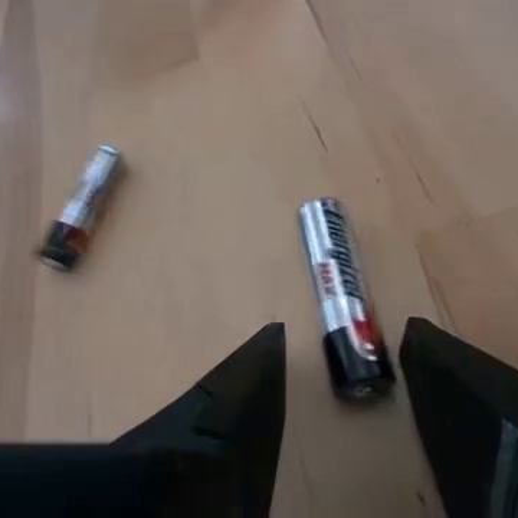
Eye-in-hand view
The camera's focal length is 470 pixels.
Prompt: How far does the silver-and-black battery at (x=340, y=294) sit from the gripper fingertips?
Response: Estimated at 14 mm.

